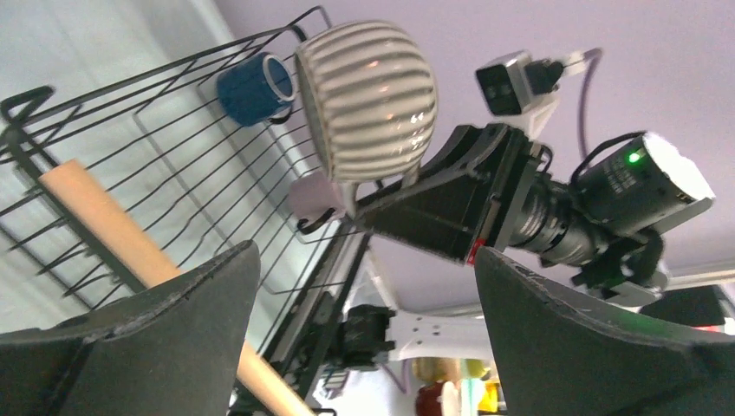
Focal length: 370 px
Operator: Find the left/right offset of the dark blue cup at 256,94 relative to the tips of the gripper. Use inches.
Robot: Close to 6.2 in left.
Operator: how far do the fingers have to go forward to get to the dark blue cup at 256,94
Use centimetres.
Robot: 37.9 cm or so.
